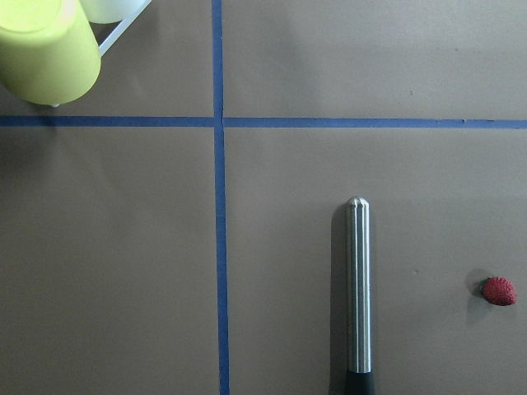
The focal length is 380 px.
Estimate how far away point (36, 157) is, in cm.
35.6
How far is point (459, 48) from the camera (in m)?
0.415
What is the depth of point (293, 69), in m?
0.390
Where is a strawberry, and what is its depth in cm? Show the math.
Location: (498, 291)
Edge pixels: (499, 277), (499, 304)
Apparent size = 304 − 277 = 27 px
Actual size ≈ 2.8 cm
Depth = focal length × actual size / apparent size = 380 × 2.8 / 27 = 39.4 cm
